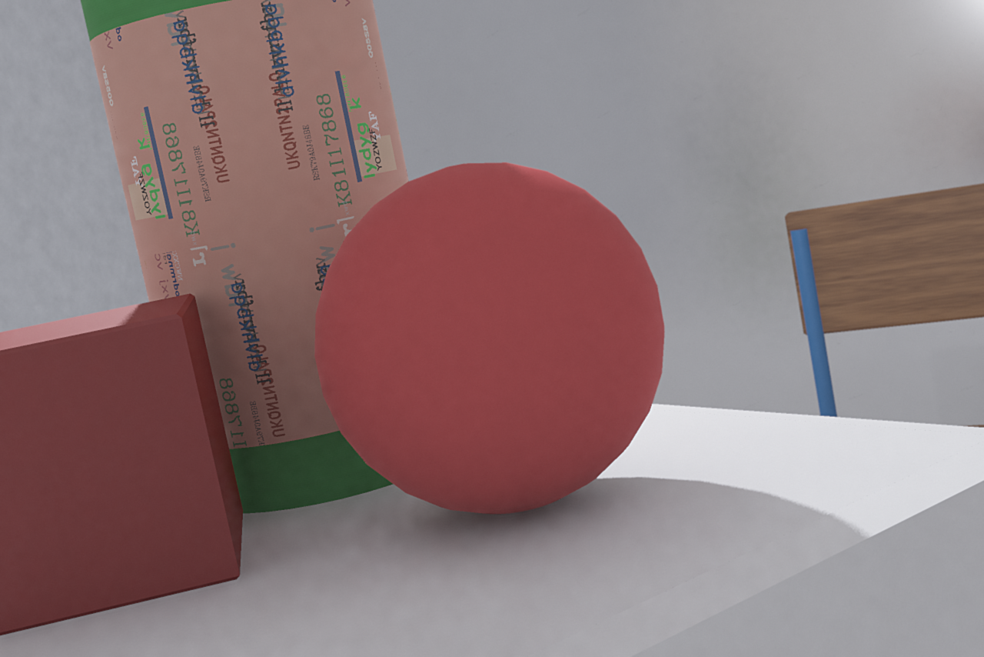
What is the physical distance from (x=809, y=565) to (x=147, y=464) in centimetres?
11.8

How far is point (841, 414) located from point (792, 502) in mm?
3653

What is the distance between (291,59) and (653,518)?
12.5 cm

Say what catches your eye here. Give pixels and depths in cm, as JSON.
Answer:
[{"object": "ball", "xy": [490, 338], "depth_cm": 22.0}]

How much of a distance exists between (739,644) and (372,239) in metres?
0.095

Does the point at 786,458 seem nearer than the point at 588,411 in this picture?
No

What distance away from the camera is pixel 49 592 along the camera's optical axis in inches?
9.40

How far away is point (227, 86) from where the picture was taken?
0.912 feet

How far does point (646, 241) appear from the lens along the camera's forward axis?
3906 millimetres

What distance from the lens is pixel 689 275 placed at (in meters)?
3.868

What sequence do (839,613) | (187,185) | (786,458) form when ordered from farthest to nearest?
(187,185)
(786,458)
(839,613)

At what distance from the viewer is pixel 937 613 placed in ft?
0.691

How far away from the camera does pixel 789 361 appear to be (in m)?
3.786

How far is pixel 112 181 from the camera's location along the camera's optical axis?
183.03 inches

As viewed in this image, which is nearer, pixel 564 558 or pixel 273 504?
pixel 564 558

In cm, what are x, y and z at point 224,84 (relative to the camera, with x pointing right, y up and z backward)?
(-5.6, 5.1, -27.8)

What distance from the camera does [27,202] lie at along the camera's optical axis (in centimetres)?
430.0

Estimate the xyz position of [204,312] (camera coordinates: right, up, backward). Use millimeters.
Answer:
(-62, 3, -288)
